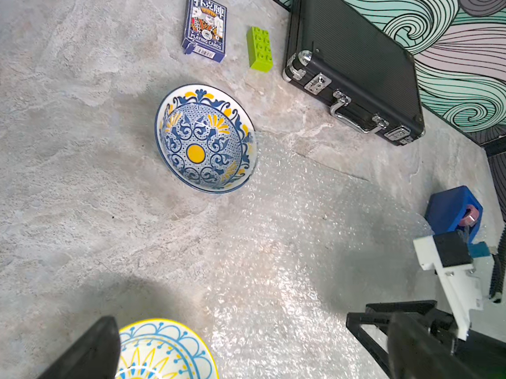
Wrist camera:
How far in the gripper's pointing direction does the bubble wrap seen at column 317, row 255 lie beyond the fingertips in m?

About 0.239 m along the axis.

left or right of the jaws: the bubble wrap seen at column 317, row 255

Right.

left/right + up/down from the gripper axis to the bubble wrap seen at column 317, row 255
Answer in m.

Go 0.086 m right and 0.210 m down.

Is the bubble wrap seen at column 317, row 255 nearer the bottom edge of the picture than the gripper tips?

No.

